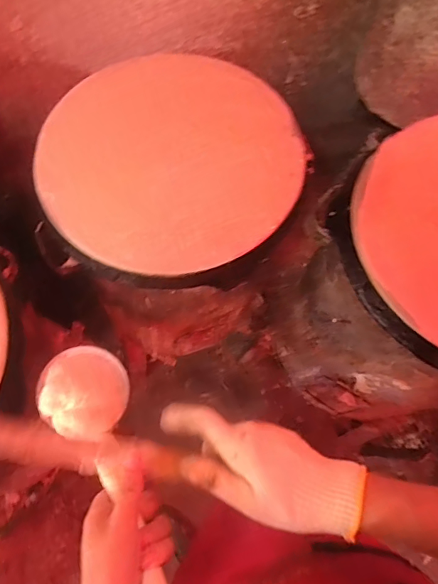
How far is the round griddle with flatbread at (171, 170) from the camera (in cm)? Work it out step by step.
Edges: (32, 166), (309, 166)
Physical span ≈ 39.0 cm
Span in the image = 309 - 32 = 277 px
Focal length ≈ 440 px
Depth = focal length × physical span / span in the image = 440 × 39.0 / 277 = 61.9 cm
